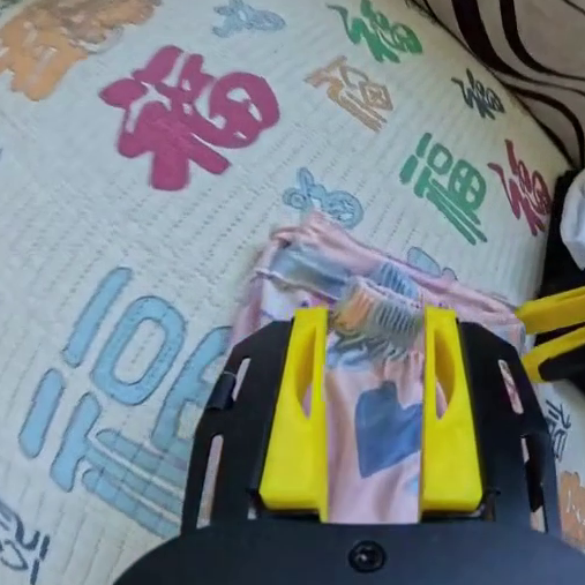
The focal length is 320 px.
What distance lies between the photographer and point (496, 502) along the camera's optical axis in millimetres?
49

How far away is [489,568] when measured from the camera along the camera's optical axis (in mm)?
35

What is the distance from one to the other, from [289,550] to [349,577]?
12 mm

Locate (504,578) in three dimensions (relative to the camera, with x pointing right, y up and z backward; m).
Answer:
(0.031, -0.048, -0.032)

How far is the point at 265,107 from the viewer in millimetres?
145

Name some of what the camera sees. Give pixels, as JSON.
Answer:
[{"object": "blue heart", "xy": [383, 430]}]

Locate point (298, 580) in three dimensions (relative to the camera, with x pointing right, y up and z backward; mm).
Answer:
(-2, -48, -42)

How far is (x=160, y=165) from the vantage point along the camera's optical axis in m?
0.13

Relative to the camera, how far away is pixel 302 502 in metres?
0.06

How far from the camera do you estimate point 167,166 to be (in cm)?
12.7

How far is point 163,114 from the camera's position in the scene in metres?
0.13

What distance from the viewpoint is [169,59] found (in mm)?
131
